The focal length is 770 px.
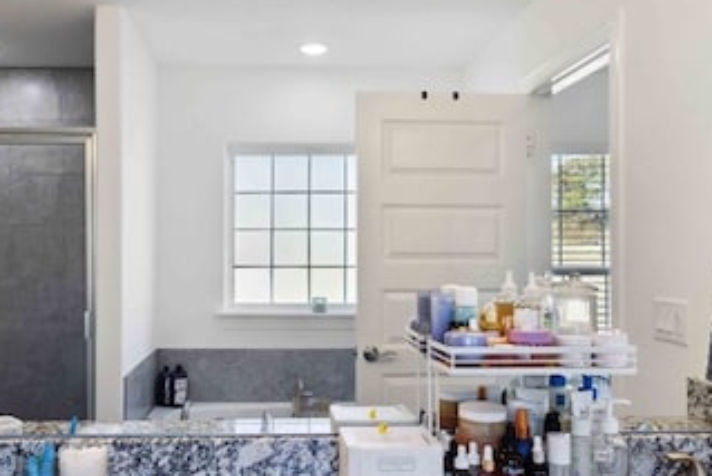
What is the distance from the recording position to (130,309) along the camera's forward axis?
1401 mm

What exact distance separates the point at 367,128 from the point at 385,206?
0.49 feet

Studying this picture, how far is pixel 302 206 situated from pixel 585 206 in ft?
1.72

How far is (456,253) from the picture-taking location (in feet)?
4.79

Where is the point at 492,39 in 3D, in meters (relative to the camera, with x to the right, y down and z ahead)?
(0.25, -0.37, 1.46)

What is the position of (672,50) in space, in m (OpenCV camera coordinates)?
(0.59, -0.36, 1.53)

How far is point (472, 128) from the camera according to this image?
1451 millimetres

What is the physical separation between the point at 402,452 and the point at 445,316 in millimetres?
260

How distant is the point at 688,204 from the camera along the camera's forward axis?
5.08 ft

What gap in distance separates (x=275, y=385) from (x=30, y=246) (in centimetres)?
52

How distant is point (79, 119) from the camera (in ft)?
4.45

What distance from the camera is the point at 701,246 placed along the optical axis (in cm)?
155

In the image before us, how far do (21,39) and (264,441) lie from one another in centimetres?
85

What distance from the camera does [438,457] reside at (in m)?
1.27

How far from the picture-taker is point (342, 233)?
56.6 inches

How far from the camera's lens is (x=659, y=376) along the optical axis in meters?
1.52

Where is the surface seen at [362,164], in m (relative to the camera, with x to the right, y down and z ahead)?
(0.01, -0.14, 1.44)

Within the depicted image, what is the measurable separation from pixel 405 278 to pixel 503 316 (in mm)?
184
